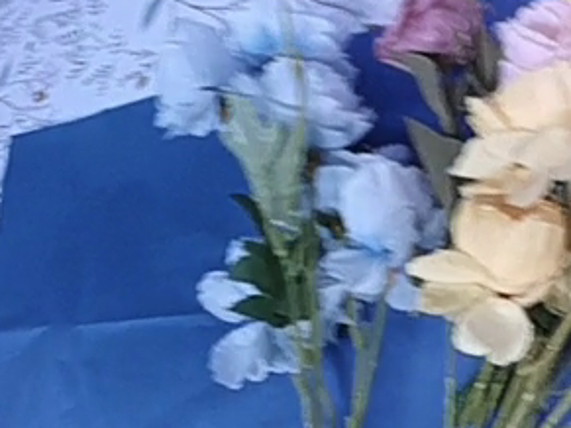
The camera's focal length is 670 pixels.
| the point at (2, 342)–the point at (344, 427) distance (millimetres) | 225 |
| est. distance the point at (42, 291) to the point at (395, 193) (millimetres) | 232 |
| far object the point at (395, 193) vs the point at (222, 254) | point at (222, 254) |
